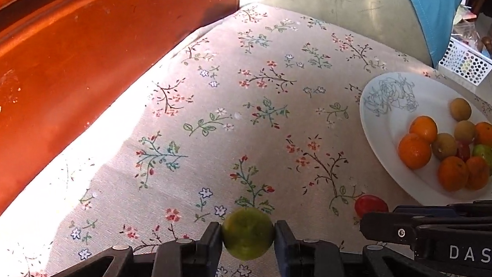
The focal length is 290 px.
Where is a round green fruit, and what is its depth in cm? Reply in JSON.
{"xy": [248, 231], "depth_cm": 13.7}
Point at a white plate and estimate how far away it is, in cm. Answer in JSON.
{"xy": [394, 99], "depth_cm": 28.7}
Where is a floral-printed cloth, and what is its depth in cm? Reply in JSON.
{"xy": [248, 116], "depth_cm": 26.6}
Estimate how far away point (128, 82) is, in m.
0.282
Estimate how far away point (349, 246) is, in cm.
19.4
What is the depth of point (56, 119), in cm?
21.4
